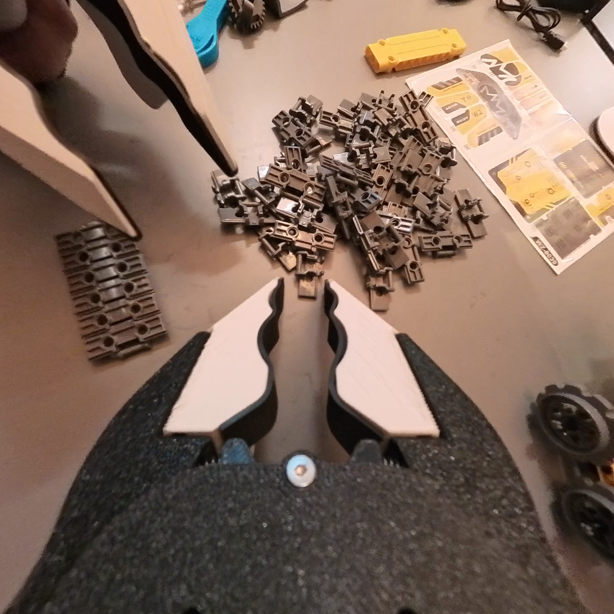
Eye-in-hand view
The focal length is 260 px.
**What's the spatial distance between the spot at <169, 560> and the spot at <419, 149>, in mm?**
~225 mm

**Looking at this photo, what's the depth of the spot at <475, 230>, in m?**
~0.183 m

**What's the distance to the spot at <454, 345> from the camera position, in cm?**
~16.4 cm

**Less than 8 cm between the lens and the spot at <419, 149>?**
No

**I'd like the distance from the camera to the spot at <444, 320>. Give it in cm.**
~16.7 cm

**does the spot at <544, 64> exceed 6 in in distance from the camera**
Yes

